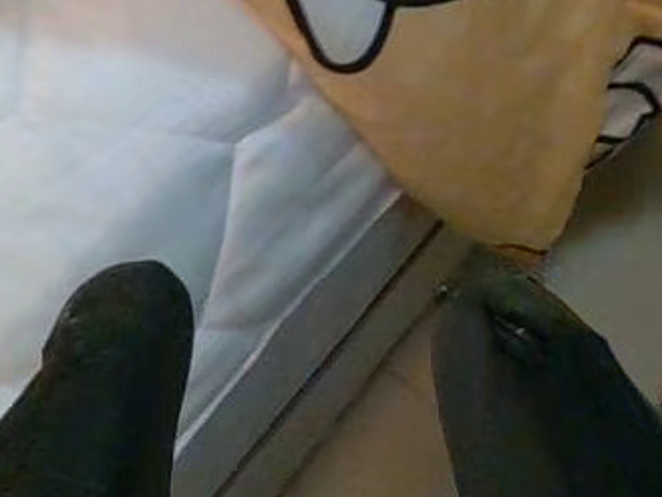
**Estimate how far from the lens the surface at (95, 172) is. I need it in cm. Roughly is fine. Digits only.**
32

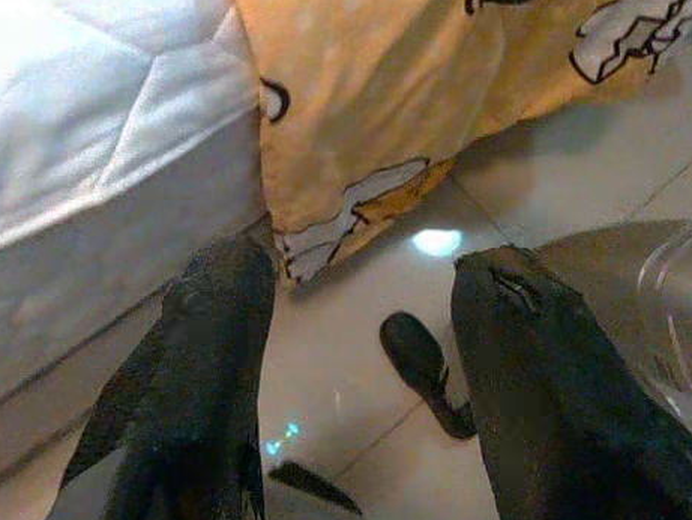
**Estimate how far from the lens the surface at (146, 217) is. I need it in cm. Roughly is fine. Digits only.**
39

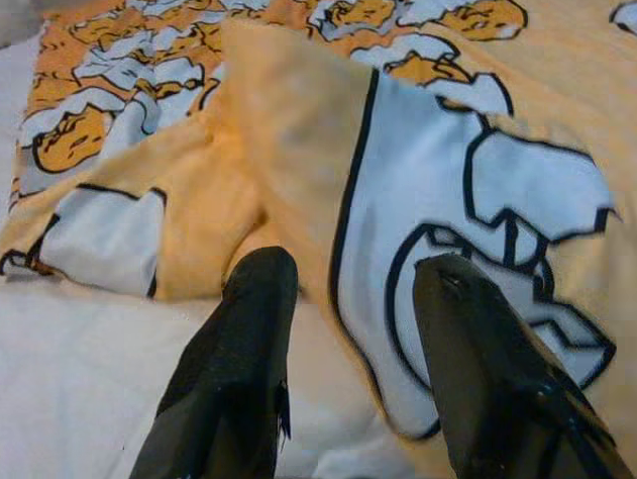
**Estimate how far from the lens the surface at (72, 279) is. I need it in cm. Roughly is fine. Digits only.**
34

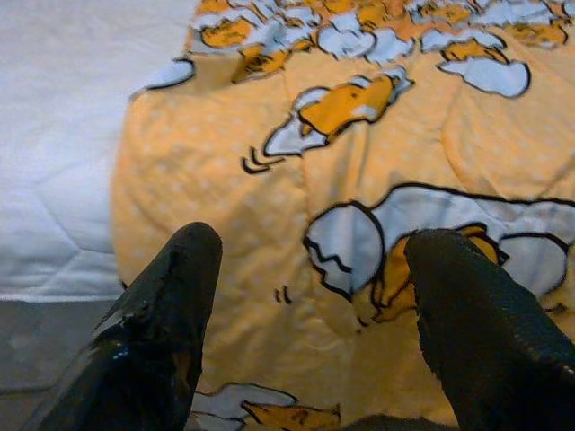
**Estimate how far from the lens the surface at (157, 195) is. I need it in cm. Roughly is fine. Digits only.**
37

